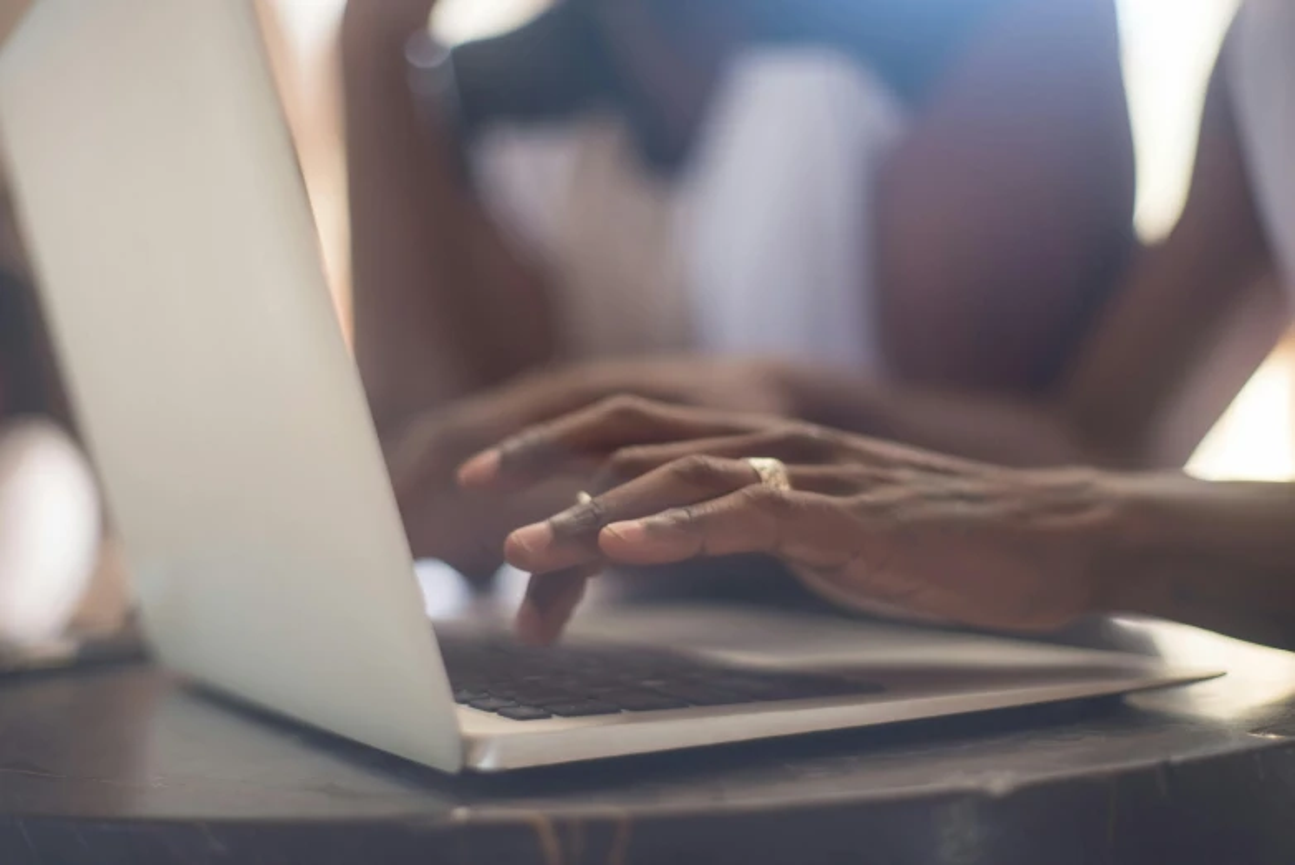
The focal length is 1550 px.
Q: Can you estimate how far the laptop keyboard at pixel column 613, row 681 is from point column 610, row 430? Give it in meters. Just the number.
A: 0.121
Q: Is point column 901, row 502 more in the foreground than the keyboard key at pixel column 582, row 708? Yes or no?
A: No.
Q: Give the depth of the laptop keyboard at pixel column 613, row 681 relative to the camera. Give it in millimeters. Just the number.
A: 429
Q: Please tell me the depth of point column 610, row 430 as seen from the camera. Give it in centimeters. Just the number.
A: 52.7
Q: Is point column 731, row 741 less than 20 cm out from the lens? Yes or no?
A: No.
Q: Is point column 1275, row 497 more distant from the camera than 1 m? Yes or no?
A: No.
